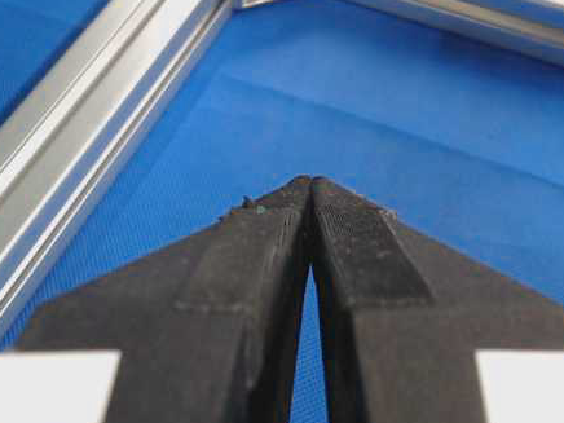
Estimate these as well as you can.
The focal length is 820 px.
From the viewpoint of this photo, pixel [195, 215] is 0.244 metres away.
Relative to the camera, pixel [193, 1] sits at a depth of 0.267 metres.
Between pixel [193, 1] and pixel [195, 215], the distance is 0.073 metres.
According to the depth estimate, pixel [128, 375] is 0.067 metres from the camera.
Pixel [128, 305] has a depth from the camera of 0.077 metres.
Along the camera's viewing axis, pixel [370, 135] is 0.266 metres out.
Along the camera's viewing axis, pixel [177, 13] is 0.265 metres out.
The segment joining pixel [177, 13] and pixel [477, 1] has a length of 0.102 metres.
